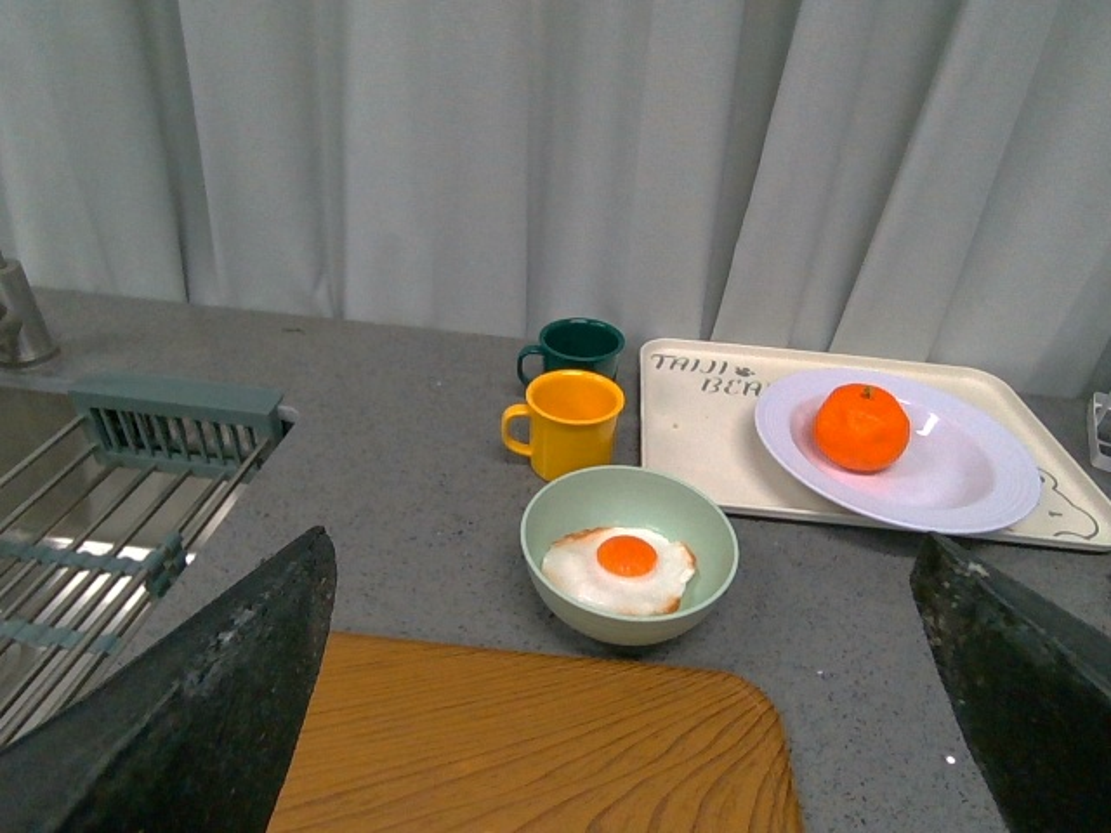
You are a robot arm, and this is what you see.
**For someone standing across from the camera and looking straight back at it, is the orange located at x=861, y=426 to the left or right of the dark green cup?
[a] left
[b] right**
[a]

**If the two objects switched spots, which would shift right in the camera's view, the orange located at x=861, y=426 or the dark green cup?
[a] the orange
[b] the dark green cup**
[b]

